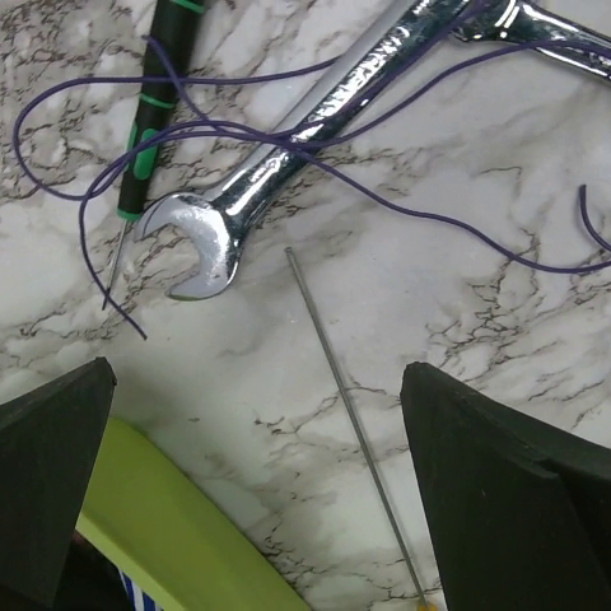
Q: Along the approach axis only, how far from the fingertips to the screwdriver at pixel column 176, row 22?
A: Approx. 10.8 cm
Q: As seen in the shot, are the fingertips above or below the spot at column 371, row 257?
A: Below
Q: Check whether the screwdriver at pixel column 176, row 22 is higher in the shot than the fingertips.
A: Yes
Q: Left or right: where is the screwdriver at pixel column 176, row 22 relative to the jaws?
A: Left
